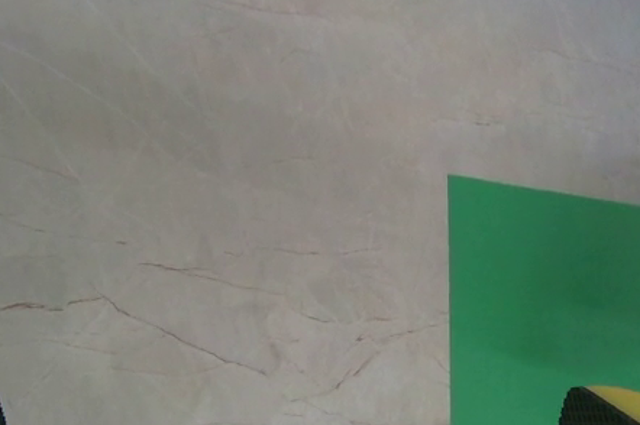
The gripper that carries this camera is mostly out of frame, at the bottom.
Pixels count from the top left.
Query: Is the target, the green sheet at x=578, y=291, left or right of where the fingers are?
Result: right
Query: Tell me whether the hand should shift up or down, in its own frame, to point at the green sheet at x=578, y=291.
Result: down
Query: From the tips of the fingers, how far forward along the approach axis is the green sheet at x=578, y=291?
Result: 146 millimetres
